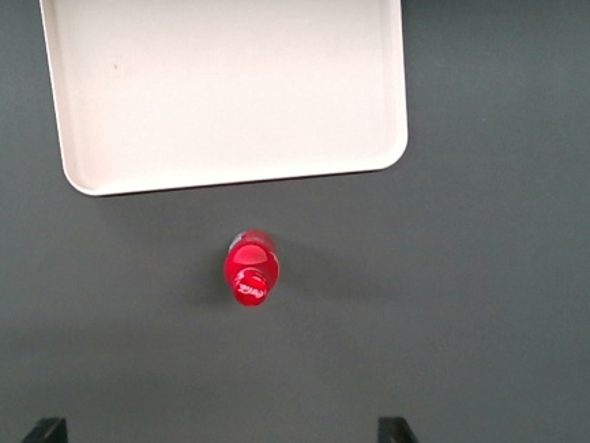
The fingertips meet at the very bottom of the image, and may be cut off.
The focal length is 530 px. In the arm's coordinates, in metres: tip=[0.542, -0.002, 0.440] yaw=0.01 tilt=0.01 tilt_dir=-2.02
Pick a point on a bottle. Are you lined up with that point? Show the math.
Bottle: pixel (251, 269)
Going straight down, the gripper lands at: (243, 253)
Gap right in the image: about 0.008 m
Gap up in the image: about -0.009 m
Image right, in the arm's axes = (cos(yaw), sin(yaw)) = (cos(0.01), sin(0.01)) = (1.000, 0.010)
Image up, in the arm's axes = (-sin(yaw), cos(yaw)) = (-0.010, 1.000)
Move = gap right * image right + gap up * image up = 0.008 * (1.000, 0.010) + (-0.009) * (-0.010, 1.000) = (0.008, -0.009) m
Goal = tip + move = (0.542, -0.002) + (0.008, -0.009) = (0.550, -0.011) m
Length of the move = sqrt(0.008^2 + (-0.009)^2) = 0.012 m
Lined up (within 0.02 m)? 0.012 < 0.02, so yes
